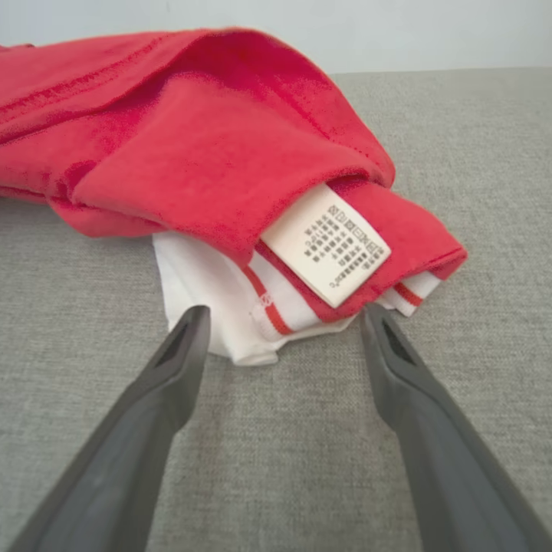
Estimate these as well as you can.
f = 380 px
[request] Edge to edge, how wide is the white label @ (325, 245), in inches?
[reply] roughly 1.2 in
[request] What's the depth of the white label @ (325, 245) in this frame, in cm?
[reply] roughly 11.0 cm
